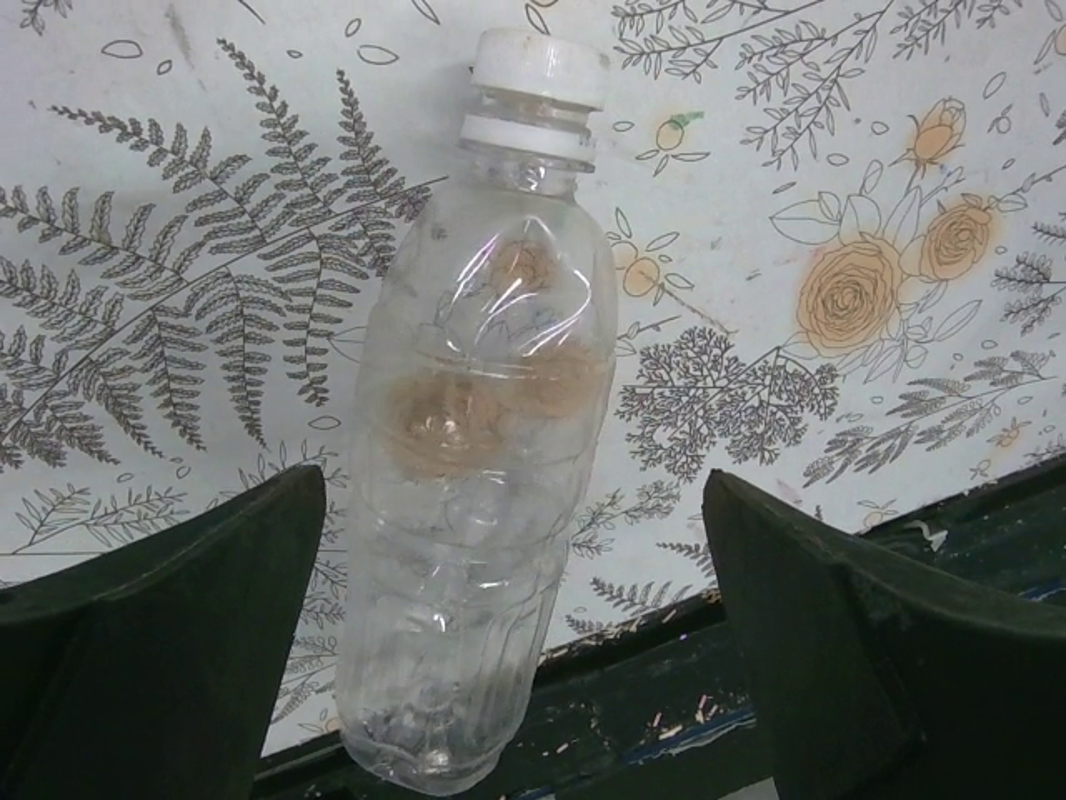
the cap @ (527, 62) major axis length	1.2 inches
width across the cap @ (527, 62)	0.5 inches
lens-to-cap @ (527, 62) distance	5.4 inches
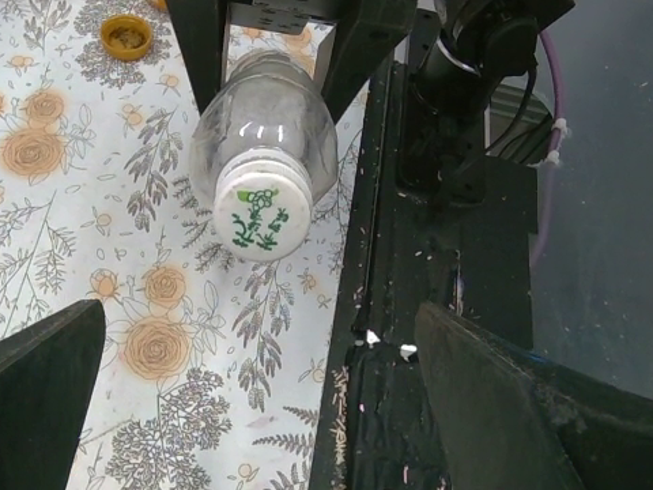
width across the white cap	1.1 inches
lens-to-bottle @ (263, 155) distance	6.6 inches
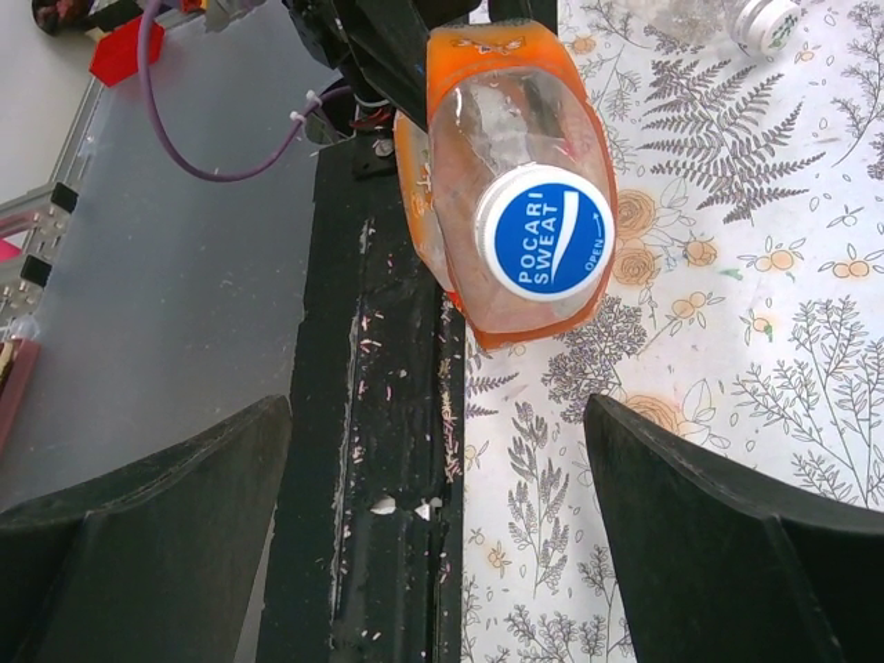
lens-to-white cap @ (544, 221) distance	4.7 inches
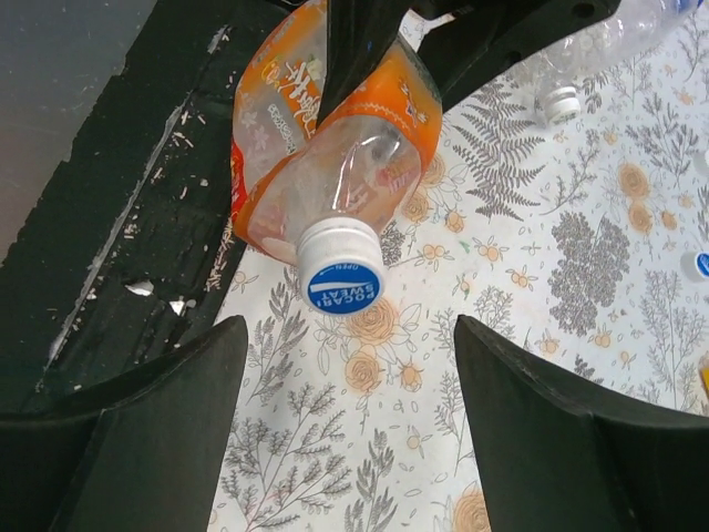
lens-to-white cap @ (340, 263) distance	5.5 inches
